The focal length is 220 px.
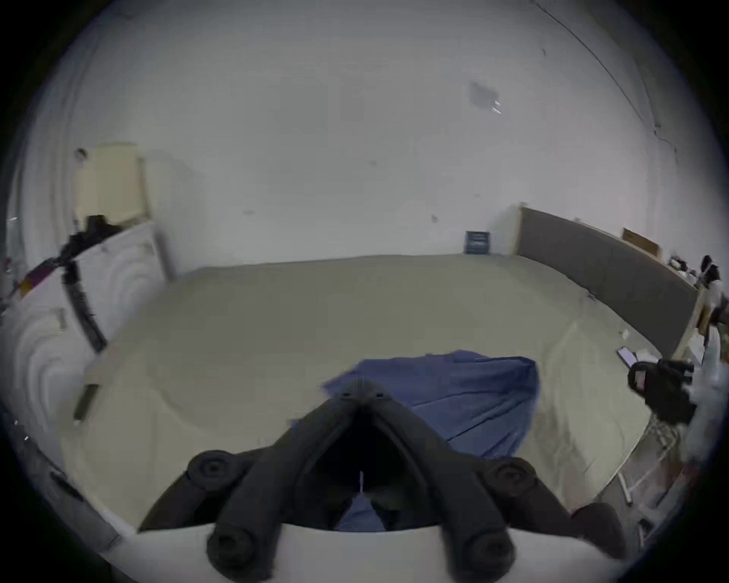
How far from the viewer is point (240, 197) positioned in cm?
91.8

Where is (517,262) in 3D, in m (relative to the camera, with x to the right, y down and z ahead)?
(0.842, -0.164, 0.990)

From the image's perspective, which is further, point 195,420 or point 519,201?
point 519,201

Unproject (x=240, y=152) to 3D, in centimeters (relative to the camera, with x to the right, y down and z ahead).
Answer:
(-61.8, -70.0, 80.6)

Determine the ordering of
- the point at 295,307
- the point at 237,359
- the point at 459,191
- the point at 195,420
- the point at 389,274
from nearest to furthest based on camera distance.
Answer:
1. the point at 195,420
2. the point at 237,359
3. the point at 295,307
4. the point at 389,274
5. the point at 459,191

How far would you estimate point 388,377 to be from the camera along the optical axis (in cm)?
39.5

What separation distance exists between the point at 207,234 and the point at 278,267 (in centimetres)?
50.0

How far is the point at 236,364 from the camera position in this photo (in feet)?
1.37

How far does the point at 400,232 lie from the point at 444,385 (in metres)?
0.91

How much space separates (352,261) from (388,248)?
8.99 inches

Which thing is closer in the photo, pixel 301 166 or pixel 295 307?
pixel 295 307

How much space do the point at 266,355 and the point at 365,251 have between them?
81.8 cm

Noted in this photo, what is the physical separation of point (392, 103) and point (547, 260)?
45.52 inches

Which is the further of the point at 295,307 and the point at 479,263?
the point at 479,263

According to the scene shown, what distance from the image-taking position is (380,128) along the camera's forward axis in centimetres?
85.6

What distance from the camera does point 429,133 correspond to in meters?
0.89

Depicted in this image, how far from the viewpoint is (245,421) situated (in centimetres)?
29.8

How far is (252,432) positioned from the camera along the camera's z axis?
284 mm

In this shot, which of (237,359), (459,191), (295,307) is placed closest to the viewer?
(237,359)

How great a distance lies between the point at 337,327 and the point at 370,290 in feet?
0.76

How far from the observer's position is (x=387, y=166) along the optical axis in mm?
954

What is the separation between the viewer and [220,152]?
0.78m

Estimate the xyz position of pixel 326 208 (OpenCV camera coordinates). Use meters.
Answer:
(-0.192, -0.423, 1.016)
